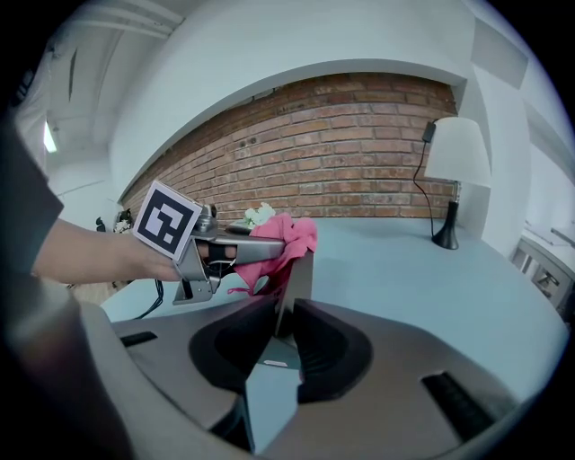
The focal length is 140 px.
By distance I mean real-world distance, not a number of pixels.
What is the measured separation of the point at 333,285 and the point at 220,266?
0.693 feet

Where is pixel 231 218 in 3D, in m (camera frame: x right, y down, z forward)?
(-0.382, -0.068, 0.870)

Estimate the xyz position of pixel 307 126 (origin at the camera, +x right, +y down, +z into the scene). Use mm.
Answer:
(90, -471, 531)

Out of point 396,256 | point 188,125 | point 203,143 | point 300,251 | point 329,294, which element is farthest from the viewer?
point 203,143

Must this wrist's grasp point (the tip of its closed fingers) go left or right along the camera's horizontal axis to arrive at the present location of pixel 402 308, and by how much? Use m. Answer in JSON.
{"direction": "right", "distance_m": 0.199}

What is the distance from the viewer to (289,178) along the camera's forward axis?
0.651 metres

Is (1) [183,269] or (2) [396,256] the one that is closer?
(1) [183,269]

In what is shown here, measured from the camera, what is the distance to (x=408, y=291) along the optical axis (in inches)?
7.56

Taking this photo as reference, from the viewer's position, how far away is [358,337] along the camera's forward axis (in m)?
0.052

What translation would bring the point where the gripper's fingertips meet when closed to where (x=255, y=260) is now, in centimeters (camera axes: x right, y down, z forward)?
(-3.5, -1.2, 6.3)

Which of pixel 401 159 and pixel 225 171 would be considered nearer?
pixel 401 159

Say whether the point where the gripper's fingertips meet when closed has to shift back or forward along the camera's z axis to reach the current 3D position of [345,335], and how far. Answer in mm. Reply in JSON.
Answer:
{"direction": "back", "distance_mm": 51}

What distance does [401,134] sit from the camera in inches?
16.03

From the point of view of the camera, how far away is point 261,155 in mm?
651

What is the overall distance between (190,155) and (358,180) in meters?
1.108

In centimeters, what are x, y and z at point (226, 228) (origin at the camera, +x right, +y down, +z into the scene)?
(-9.3, 0.0, 19.6)

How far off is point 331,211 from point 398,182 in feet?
1.109

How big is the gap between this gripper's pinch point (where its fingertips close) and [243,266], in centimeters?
8.7

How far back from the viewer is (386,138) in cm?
44.0

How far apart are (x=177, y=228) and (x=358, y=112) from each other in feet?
2.383

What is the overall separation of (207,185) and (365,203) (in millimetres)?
970

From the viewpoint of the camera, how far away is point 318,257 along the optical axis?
354 millimetres

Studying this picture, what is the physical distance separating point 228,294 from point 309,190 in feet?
1.819

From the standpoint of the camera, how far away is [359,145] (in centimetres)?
49.3

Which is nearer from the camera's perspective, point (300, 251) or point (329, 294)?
point (300, 251)

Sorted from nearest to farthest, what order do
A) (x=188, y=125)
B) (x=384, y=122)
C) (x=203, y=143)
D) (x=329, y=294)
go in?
(x=329, y=294)
(x=384, y=122)
(x=188, y=125)
(x=203, y=143)

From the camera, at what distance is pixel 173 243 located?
11.2 cm
